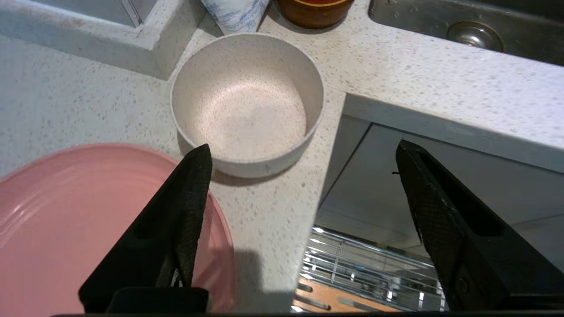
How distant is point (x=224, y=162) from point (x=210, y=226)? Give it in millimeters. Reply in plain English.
Approximately 50 millimeters.
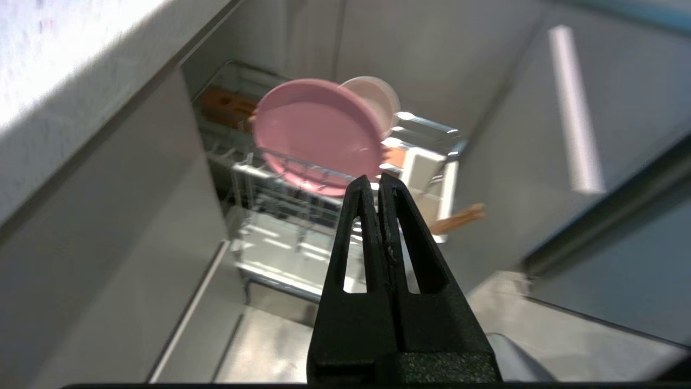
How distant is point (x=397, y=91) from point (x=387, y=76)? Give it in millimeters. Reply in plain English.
Approximately 33 millimeters.
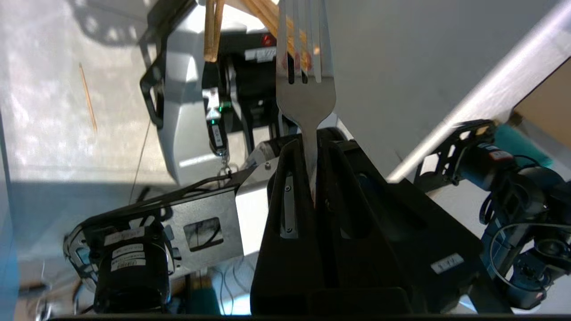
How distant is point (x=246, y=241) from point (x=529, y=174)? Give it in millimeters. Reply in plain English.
Approximately 478 millimeters.
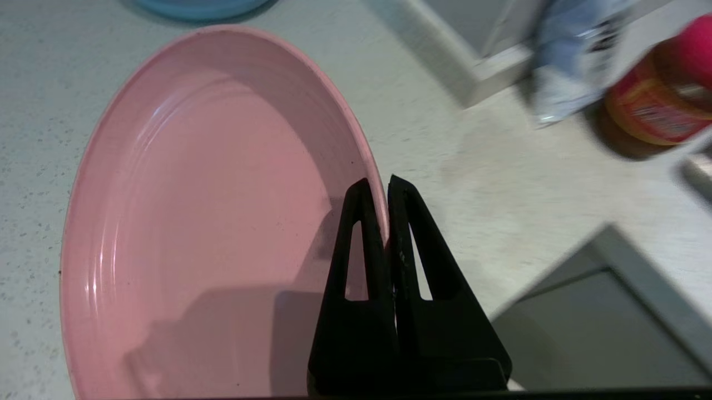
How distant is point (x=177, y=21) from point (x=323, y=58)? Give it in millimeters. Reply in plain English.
Approximately 145 millimeters.
